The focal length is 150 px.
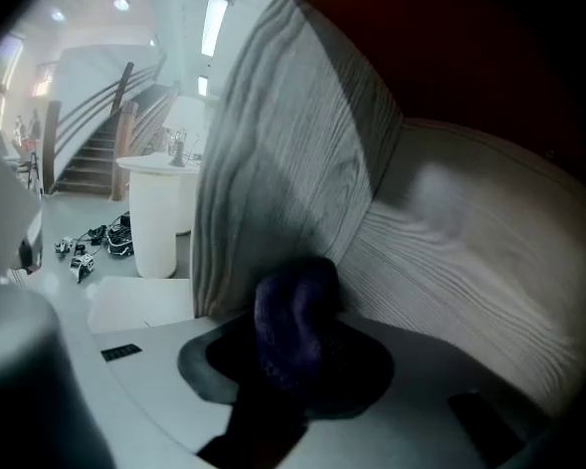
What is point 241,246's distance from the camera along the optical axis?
8.3cm

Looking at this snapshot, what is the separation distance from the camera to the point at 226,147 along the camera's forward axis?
5.4 cm

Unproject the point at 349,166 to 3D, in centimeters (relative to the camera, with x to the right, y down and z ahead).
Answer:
(4.0, -4.8, 9.7)

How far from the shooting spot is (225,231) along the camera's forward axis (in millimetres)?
72

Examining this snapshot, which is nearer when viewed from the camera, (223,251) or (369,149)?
(223,251)

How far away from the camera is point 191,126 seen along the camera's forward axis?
573 mm

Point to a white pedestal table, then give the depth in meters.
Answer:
[161, 213], 0.709 meters

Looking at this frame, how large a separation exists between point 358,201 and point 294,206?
0.064 meters

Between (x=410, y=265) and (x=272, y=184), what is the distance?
11.7cm

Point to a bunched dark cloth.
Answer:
(293, 314)

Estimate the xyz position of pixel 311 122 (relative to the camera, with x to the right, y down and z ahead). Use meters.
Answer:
(0.010, -0.058, 0.068)

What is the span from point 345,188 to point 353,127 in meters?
0.042

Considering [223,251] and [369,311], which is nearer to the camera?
[223,251]

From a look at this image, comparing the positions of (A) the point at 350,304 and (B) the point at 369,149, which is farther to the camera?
(A) the point at 350,304

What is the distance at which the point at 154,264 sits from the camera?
748 millimetres

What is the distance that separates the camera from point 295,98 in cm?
5.7

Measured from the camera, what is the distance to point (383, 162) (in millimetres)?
113

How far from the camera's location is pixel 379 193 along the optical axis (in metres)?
0.126

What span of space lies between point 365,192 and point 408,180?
1.52 inches
